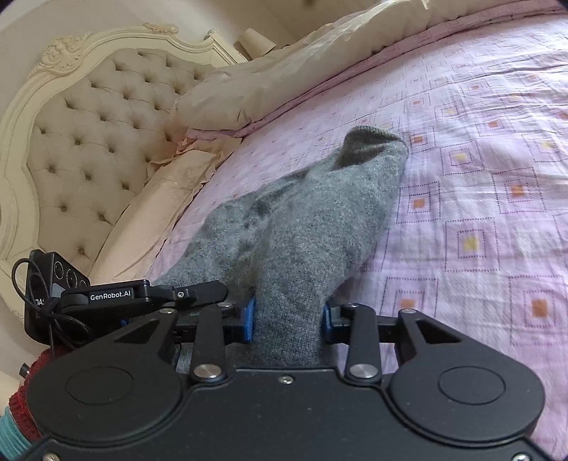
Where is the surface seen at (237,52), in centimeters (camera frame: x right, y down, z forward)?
(-33.1, -119.4, 145.2)

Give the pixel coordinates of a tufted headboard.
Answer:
(89, 135)

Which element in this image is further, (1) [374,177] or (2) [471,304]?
(1) [374,177]

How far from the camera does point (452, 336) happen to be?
6.7cm

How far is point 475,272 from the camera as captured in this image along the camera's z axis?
0.12 metres

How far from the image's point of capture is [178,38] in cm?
113.6

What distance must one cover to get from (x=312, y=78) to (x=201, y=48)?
1153 mm

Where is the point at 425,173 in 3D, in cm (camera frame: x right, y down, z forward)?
(11.5, -4.8, 19.5)

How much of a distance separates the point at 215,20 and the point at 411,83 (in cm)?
180.0

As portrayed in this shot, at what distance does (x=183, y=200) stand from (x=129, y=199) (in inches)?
15.33

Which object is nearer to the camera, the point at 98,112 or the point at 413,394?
the point at 413,394

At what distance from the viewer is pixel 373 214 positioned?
149 millimetres

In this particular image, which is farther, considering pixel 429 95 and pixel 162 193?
pixel 162 193

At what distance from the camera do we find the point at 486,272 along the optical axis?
11.6 cm

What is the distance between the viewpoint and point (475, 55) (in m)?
0.25

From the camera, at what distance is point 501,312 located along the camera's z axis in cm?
9.8

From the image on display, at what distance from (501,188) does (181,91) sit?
137.9 centimetres

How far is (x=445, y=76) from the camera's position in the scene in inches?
10.33
